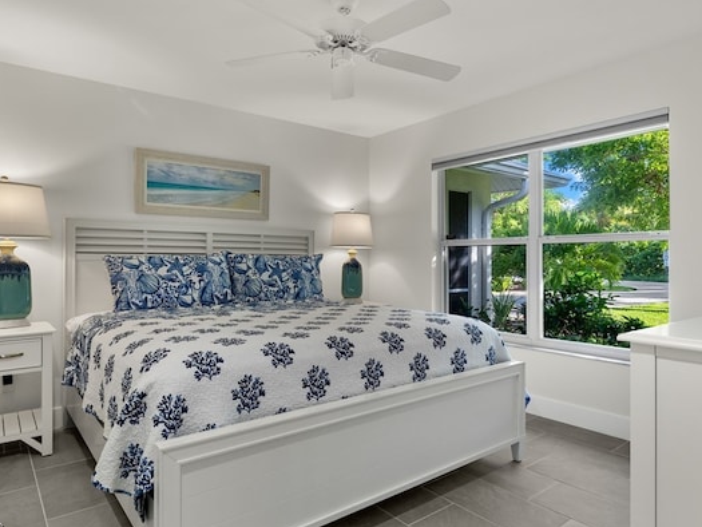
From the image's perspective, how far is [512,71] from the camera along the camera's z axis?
3245 mm

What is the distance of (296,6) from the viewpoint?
2363mm

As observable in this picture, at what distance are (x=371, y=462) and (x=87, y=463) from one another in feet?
5.46

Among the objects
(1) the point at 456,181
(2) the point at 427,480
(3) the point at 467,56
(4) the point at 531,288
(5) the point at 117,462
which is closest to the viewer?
(5) the point at 117,462

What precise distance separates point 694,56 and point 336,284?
319 centimetres

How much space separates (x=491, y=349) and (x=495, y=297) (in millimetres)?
1509

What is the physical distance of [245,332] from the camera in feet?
6.96

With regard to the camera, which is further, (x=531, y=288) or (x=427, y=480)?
(x=531, y=288)

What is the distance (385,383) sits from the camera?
2123 millimetres

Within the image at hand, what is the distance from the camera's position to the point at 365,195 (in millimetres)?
4978

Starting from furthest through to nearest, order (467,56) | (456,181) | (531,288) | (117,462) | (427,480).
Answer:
(456,181) → (531,288) → (467,56) → (427,480) → (117,462)

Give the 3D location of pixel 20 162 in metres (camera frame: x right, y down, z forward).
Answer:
(-2.17, -0.66, 3.05)

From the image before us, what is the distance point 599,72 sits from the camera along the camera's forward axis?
3171mm

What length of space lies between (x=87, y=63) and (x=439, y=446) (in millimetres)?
3132

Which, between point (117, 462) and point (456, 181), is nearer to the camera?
point (117, 462)

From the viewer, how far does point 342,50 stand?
236 cm

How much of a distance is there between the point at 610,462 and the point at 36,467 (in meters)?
3.15

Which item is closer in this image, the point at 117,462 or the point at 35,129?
the point at 117,462

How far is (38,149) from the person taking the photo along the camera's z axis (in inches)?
122

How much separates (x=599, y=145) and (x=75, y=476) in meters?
3.82

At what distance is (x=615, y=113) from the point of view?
122 inches

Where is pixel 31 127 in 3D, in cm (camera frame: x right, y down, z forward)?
(-212, -90, 308)

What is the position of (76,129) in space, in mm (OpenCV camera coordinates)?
(-1916, -939, 3255)
